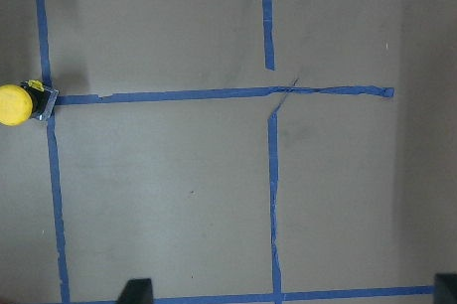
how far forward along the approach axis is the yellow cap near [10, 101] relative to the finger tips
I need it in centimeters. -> 26.8 centimeters in the pointing direction.
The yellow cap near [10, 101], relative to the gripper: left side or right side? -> For the yellow cap near [10, 101], it's left.
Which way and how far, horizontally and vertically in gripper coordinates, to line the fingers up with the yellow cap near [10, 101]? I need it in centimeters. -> The gripper should go 24.1 centimeters left and 4.7 centimeters up.
